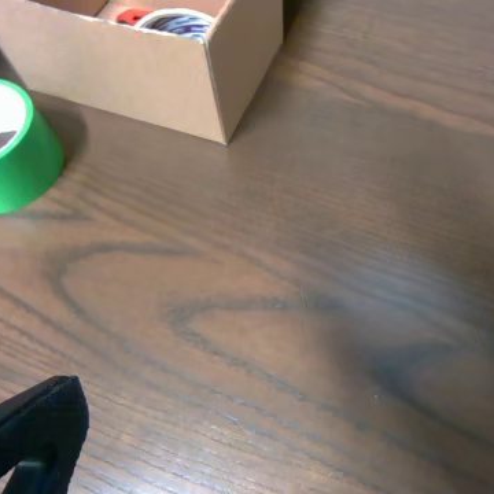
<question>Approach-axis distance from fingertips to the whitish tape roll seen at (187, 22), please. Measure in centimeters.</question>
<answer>35.4 cm.</answer>
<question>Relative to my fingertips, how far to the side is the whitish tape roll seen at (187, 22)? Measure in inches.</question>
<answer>3.8 in to the left.</answer>
